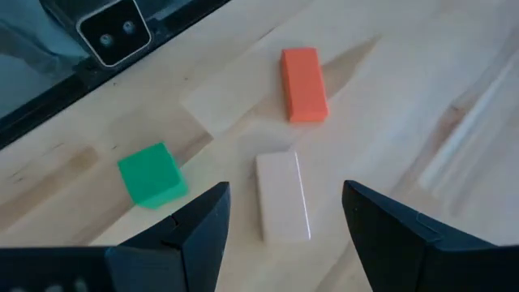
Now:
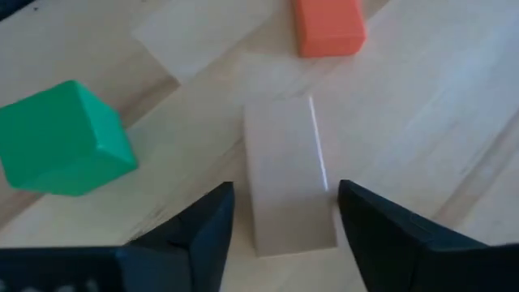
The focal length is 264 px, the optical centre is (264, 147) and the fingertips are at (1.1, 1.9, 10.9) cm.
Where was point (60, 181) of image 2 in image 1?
[154, 200]
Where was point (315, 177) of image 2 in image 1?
[299, 203]
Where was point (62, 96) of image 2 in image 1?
[157, 151]
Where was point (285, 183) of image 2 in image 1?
[282, 206]
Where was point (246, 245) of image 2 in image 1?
[256, 240]
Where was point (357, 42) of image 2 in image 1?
[323, 116]
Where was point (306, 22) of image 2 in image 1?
[292, 103]
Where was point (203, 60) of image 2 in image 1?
[227, 122]
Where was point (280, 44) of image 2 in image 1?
[276, 112]
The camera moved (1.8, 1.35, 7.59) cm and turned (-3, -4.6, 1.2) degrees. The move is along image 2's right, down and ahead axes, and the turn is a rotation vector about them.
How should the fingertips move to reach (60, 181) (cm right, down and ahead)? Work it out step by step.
Same point in image 1: (154, 200)
Lens distortion: small
With the camera's turn undone = (154, 200) rotated by (3, 4.6, -1.2) degrees = (180, 186)
Shift in x = 180 - 60 = 120 px
Pixels from centre = 180 - 264 = -84 px
Depth = (focal length · move right - pixels from centre · move ahead) / shift = (264 · 1.8 - (-84) · 7.59) / 120 = (475.2 - (-637.56)) / 120 = 1112.76 / 120 = 9.3 cm
Right of the camera ≈ -7.3 cm
Down from the camera ≈ 1.2 cm
Offset = (right, down, depth) - fingertips = (-7.3, 1.2, 9.3) - (1.1, 1.9, 10.9) = (-8.4, -0.7, -1.6) cm
Between the fingers? no
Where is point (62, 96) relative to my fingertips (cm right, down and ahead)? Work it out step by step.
Same point in image 1: (157, 151)
Lens distortion: small
With the camera's turn undone = (157, 151) rotated by (3, 4.6, -1.2) degrees = (181, 139)
Shift in x = 181 - 62 = 119 px
Pixels from centre = 181 - 264 = -83 px
Depth = (focal length · move right - pixels from centre · move ahead) / shift = (264 · 1.8 - (-83) · 7.59) / 119 = (475.2 - (-629.97)) / 119 = 1105.17 / 119 = 9.3 cm
Right of the camera = (x - centre x) · depth / focal length = (62 - 264) · 9.3 / 264 = -7.1 cm
Down from the camera = (y - centre y) · depth / focal length = (96 - 147) · 9.3 / 264 = -1.8 cm
Offset = (right, down, depth) - fingertips = (-7.1, -1.8, 9.3) - (1.1, 1.9, 10.9) = (-8.2, -3.7, -1.6) cm
Between the fingers? no
